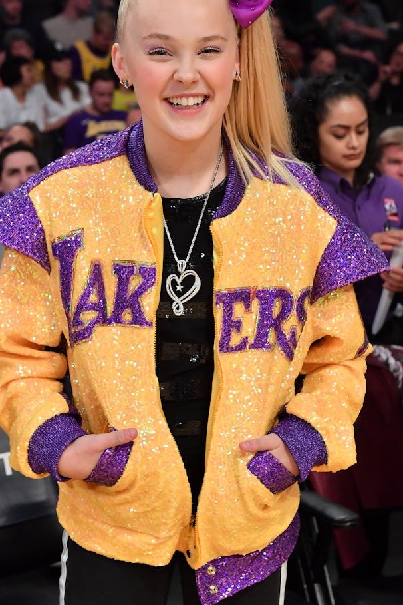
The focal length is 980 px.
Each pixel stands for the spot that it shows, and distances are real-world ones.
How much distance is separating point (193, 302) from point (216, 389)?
14 centimetres

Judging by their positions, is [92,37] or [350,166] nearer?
[350,166]

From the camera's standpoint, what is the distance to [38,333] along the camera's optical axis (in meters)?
1.49

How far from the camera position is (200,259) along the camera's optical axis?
1502 millimetres

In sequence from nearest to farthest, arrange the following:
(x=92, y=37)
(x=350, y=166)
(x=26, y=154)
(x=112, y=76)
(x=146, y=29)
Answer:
(x=146, y=29) < (x=350, y=166) < (x=26, y=154) < (x=112, y=76) < (x=92, y=37)

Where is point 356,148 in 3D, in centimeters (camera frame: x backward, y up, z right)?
(-295, 46, 47)

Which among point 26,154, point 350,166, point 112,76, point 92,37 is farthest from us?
point 92,37

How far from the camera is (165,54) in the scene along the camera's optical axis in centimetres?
142

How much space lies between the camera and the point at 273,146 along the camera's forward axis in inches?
63.8

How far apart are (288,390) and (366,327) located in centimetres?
142

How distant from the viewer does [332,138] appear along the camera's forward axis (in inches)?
116

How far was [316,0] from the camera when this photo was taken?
9.23 meters

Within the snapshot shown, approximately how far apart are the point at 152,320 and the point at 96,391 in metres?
0.13

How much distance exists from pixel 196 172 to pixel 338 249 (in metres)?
0.25

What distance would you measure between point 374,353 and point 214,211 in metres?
1.38

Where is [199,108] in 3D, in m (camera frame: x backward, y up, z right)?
(-1.44, 0.29, 0.00)

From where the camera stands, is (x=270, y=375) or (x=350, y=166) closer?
(x=270, y=375)

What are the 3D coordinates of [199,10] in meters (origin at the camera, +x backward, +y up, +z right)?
(-1.40, 0.42, 0.00)

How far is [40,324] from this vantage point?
1.50m

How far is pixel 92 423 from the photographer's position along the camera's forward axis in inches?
59.1

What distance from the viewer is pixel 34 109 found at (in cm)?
660

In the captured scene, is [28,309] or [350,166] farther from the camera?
[350,166]

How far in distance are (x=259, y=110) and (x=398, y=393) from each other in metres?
1.34
